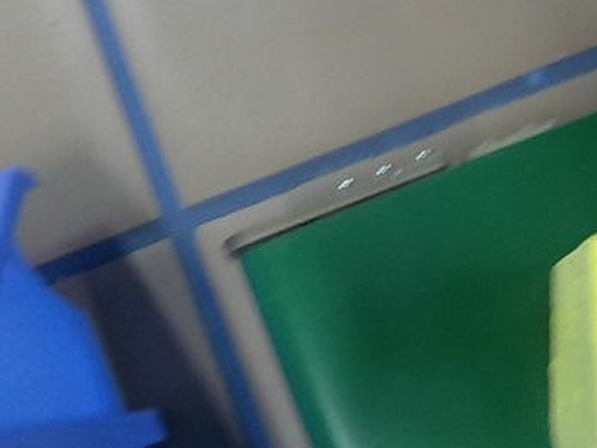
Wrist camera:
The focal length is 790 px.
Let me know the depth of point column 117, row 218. 403 mm
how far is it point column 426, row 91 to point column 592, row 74 81 mm
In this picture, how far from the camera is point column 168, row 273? 394 mm
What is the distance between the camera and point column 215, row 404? 388 mm
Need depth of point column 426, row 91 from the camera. 388 mm
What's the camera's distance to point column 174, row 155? 412 mm
